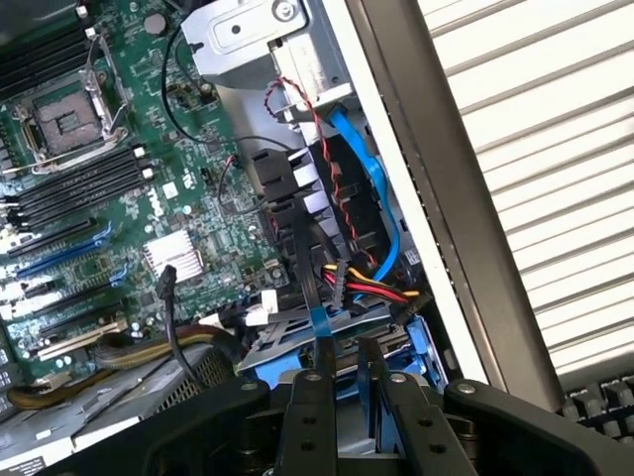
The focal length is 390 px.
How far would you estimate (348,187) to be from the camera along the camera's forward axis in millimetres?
267

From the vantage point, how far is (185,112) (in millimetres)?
365

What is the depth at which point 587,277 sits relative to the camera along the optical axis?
1.234 ft

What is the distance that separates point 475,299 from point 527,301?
0.104 feet

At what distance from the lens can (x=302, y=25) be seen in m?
0.27

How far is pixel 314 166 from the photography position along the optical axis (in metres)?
0.28

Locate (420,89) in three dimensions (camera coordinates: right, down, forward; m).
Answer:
(0.054, -0.079, 0.201)

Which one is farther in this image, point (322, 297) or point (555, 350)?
point (555, 350)

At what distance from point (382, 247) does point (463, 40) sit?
0.24 meters

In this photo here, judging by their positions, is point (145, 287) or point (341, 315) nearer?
point (341, 315)

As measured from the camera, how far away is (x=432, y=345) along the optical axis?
8.76 inches

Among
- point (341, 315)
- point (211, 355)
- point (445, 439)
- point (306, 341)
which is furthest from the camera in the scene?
point (211, 355)

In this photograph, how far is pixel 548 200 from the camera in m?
0.37

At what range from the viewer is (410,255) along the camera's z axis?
0.24 m

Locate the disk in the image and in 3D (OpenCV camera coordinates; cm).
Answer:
(297, 341), at (-1.2, 6.3, 24.6)

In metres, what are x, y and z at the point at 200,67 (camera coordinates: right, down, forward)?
(-0.083, -0.125, 0.277)

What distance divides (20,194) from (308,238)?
0.33 metres

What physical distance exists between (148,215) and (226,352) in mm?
161
